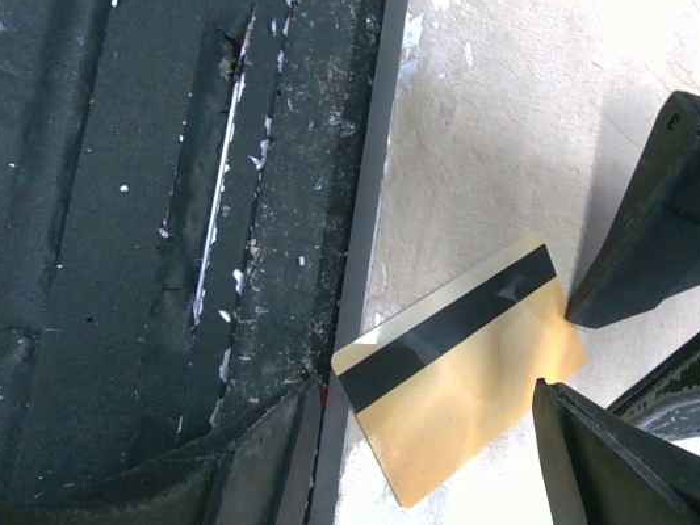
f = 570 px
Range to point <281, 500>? 11.4 centimetres.
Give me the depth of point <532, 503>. 18.7 centimetres.
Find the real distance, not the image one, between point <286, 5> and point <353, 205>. 5.9 centimetres.
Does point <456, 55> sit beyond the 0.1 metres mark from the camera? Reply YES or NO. YES.
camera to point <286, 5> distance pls 15.1 centimetres.
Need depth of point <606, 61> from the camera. 20.3 centimetres.
